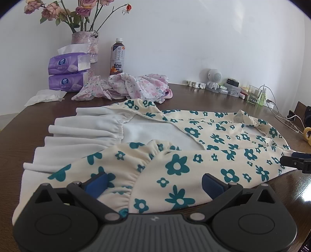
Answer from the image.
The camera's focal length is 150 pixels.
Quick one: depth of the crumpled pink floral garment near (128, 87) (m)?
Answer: Around 0.400 m
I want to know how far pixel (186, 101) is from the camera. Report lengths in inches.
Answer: Around 19.0 in
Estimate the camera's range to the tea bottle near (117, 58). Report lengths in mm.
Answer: Around 585 mm
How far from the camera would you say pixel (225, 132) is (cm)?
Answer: Around 29.8 cm
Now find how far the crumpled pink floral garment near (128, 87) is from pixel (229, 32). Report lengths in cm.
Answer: Around 76.2 cm
